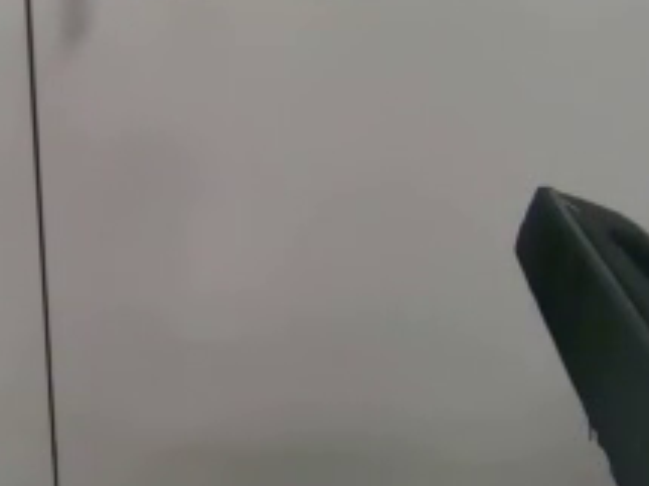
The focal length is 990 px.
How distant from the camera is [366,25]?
43.8cm

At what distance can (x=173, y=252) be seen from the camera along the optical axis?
497mm

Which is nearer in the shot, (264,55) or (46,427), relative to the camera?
(264,55)

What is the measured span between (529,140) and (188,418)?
249mm

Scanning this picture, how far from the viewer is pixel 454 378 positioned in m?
0.594

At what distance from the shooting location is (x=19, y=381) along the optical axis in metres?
0.547

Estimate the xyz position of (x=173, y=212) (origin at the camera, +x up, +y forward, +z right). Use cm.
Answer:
(1.5, 48.2, -7.5)

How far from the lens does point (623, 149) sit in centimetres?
50.7

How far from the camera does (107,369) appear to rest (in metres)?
0.547

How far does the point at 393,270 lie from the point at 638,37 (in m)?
0.154

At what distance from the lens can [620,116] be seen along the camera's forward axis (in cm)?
49.5

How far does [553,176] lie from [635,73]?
59 mm

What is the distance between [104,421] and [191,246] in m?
0.151

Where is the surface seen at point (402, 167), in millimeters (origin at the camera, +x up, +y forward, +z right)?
(36, 490, 34)

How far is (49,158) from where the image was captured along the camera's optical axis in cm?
44.6

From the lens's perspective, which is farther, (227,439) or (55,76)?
(227,439)

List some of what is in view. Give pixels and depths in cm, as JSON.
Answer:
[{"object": "cabinet doors", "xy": [31, 110], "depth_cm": 42.8}]

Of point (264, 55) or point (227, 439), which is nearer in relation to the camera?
point (264, 55)
